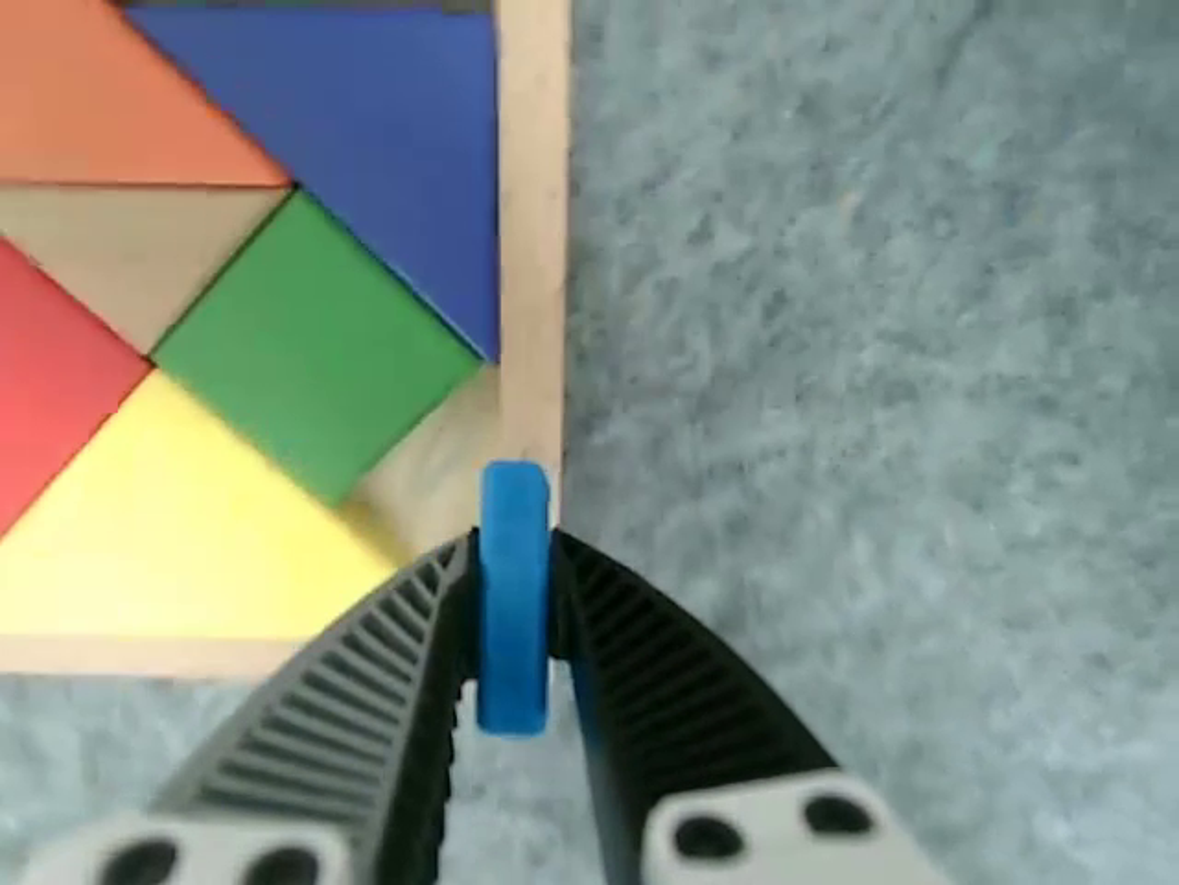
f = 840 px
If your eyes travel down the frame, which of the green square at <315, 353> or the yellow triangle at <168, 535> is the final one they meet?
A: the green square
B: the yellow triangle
B

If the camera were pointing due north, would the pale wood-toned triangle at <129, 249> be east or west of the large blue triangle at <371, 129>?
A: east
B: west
B

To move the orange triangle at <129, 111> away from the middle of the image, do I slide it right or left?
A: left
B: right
A

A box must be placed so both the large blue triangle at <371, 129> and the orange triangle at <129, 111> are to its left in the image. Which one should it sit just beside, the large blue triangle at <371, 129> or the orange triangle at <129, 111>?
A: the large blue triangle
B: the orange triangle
A

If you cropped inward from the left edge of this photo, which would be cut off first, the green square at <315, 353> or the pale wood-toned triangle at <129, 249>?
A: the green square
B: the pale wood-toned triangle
B

